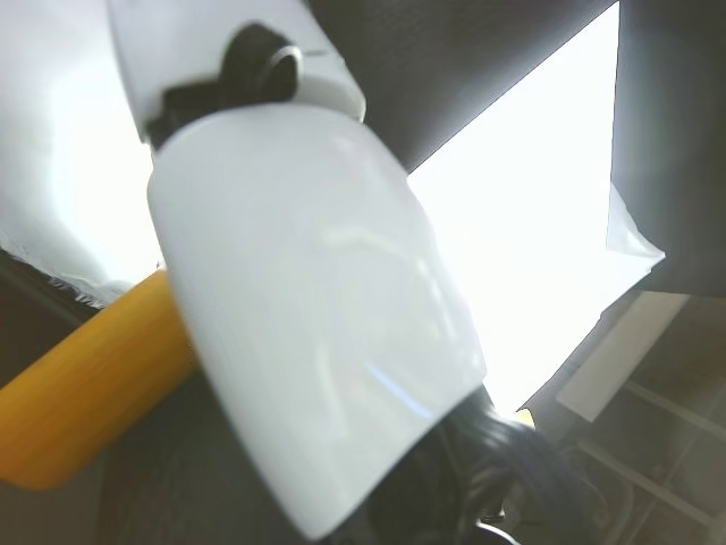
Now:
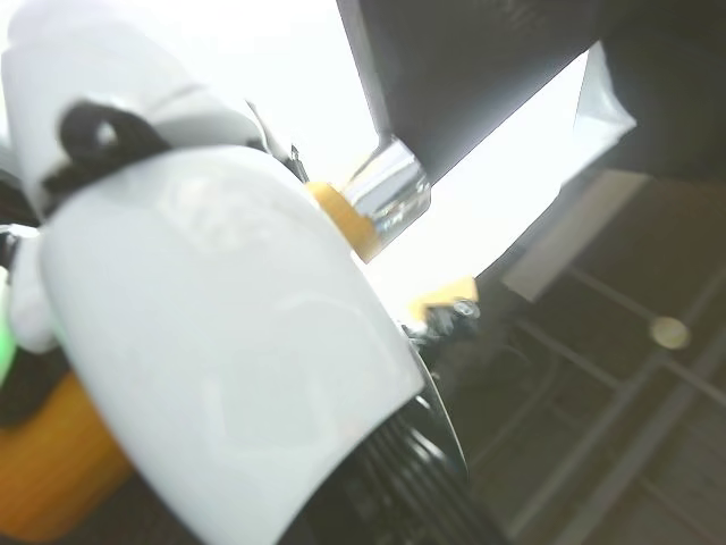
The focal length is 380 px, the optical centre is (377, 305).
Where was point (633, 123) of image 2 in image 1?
[662, 254]
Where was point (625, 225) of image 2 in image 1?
[681, 337]
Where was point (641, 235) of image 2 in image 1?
[702, 347]
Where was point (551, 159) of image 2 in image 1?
[590, 290]
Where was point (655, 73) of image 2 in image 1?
[672, 215]
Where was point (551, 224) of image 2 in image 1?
[601, 339]
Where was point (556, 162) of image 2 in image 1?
[594, 292]
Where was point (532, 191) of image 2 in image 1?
[575, 319]
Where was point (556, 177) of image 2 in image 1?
[597, 305]
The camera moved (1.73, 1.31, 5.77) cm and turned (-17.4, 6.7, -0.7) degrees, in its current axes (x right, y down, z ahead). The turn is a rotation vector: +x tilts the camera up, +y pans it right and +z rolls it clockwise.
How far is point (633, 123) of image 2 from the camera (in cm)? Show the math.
Same point in image 1: (662, 254)
Lens distortion: too large to triangulate
Depth ≈ 61.8 cm
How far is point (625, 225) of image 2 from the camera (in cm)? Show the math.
Same point in image 1: (681, 337)
Lens distortion: too large to triangulate
Depth ≈ 209.1 cm
